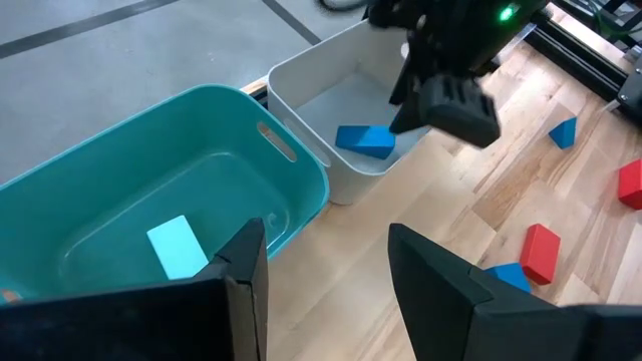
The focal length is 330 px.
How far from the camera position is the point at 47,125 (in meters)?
1.19

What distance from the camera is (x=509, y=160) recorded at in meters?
0.42

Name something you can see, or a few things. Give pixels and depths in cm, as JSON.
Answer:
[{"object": "light teal block", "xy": [176, 247], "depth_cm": 24.4}, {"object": "teal bin", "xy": [292, 191], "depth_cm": 30.2}]

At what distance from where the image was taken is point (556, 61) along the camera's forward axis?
1.819ft

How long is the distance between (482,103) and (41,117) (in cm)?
151.9

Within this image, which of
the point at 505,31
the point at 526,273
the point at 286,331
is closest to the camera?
the point at 505,31

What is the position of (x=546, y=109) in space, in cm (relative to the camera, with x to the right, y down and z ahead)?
(33.9, -11.2, 48.8)

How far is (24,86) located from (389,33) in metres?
1.52

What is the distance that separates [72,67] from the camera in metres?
1.33

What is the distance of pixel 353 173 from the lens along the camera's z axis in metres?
0.26

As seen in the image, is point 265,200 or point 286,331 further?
point 265,200

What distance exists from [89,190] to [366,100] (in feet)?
0.98

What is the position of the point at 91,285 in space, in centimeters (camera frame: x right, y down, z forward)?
(-17.8, 7.9, 24.8)

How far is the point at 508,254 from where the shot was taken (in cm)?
35.1

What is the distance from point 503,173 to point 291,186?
0.909ft

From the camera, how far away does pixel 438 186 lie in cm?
37.4

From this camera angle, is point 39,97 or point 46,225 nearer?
point 46,225

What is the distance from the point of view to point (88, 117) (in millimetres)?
1239
